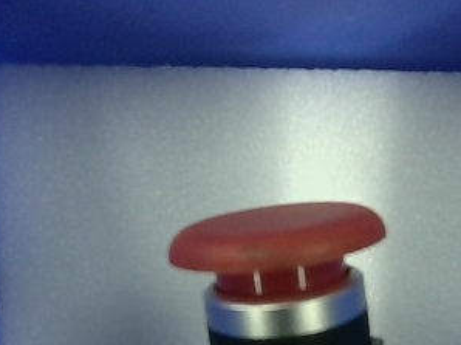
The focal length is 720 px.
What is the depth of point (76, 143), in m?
0.181
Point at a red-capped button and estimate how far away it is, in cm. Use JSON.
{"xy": [274, 252], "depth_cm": 12.9}
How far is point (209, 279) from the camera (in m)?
0.184
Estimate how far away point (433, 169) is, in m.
0.178
